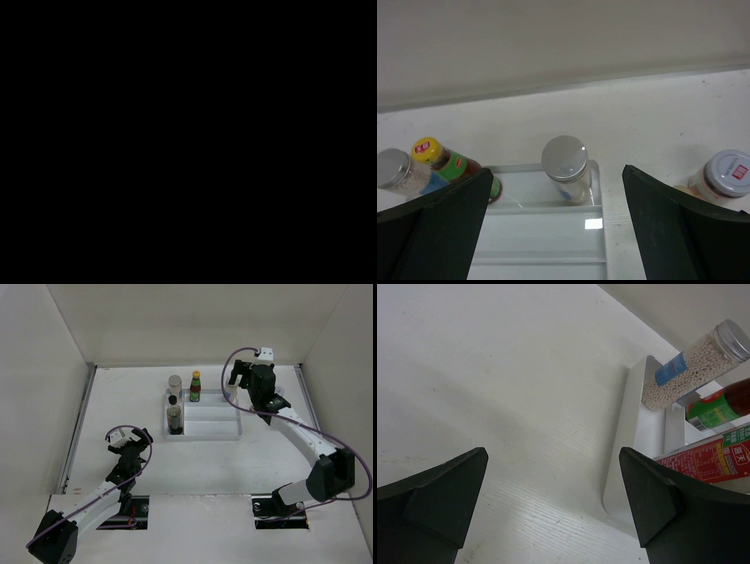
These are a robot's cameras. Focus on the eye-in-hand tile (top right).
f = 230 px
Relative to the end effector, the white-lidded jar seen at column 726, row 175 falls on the right.
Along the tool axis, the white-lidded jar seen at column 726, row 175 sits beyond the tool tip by 7.5 centimeters.
